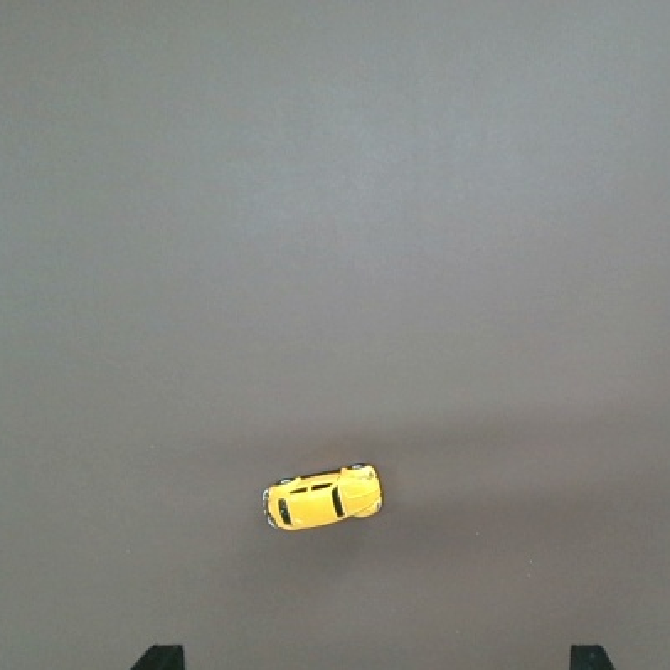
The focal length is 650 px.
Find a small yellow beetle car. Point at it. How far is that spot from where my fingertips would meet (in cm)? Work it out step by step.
Where the fingertips would meet: at (380, 658), depth ≈ 16.4 cm
Small yellow beetle car: at (324, 497), depth ≈ 59.5 cm
Ahead = object depth − fingertip depth = 59.5 − 16.4 = 43.1 cm
Right of the fingertips ≈ -7.8 cm
Down from the fingertips ≈ 1.6 cm
Straight-line distance = √(ahead² + right² + down²) = √(43.1² + (-7.8)² + 1.6²) = 43.8 cm
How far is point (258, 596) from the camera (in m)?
0.651
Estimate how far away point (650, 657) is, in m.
0.674
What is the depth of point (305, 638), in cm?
66.2
